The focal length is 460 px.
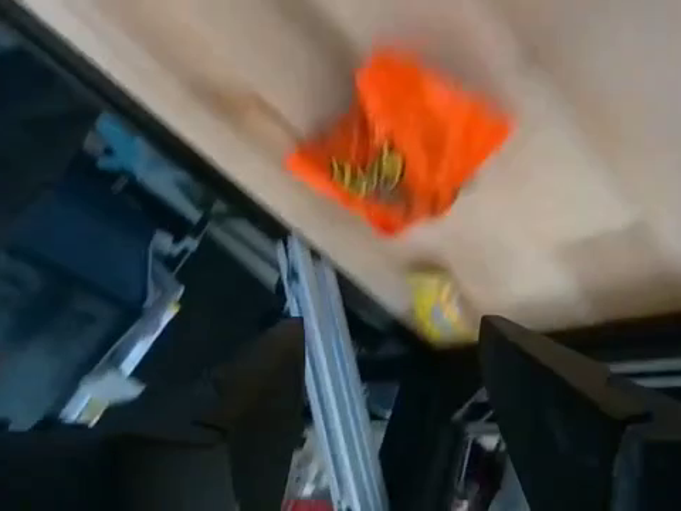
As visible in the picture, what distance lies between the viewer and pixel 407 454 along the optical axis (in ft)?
0.76

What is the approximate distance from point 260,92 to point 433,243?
8.9 cm

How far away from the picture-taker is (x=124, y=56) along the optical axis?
0.17 m

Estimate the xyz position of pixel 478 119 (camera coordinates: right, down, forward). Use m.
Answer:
(0.038, -0.038, 0.127)

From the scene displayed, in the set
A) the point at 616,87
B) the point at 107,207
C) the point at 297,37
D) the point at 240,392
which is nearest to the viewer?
the point at 240,392

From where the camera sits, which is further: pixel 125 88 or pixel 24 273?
pixel 24 273

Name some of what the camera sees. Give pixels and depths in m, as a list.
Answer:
- orange-wrapped candy [395,135]: 0.128 m

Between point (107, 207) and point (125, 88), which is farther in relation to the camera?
point (107, 207)

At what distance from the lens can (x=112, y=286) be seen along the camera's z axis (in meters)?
1.18

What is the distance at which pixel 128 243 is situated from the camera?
1165 mm

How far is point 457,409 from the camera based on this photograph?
0.23 m

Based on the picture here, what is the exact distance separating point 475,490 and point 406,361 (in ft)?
0.24

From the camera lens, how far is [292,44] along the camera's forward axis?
0.14m

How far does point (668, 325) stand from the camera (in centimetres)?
16.9

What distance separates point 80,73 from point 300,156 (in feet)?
0.32

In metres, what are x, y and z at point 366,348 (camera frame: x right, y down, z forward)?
(0.016, 0.055, 0.272)

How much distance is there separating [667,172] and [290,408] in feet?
0.40

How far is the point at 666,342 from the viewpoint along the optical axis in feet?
0.55
